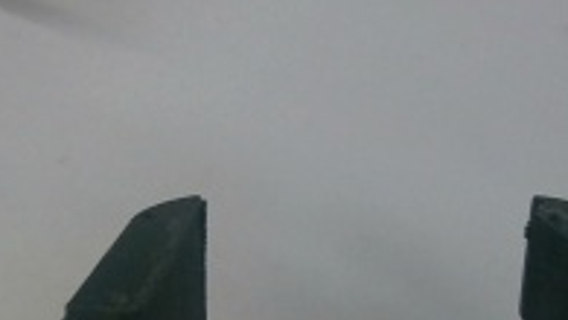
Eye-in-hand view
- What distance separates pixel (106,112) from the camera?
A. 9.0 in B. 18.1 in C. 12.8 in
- A
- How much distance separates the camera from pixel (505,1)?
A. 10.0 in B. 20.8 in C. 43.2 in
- A
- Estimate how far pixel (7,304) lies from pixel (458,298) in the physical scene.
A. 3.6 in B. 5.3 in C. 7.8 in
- B
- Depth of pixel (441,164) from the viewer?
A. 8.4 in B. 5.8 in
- A
